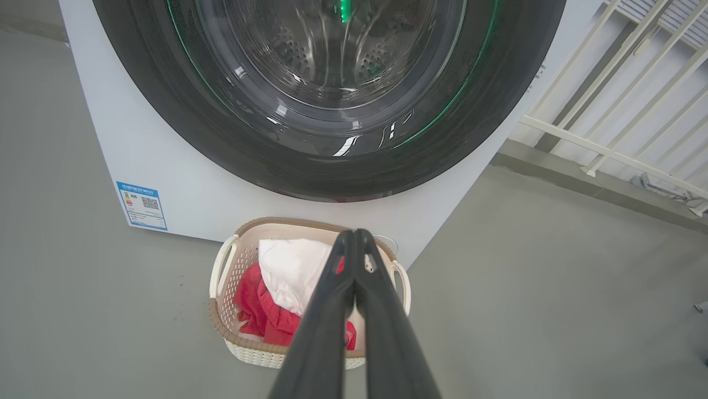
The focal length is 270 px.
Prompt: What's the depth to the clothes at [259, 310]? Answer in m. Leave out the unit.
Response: 0.412

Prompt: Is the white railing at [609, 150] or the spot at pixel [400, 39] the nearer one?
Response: spot at pixel [400, 39]

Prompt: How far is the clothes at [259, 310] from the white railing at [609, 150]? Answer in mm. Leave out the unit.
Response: 1854

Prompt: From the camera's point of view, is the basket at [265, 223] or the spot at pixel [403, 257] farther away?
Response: spot at pixel [403, 257]

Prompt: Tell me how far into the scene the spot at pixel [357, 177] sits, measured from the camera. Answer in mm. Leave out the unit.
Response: 398

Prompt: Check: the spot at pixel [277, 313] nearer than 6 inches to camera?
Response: no

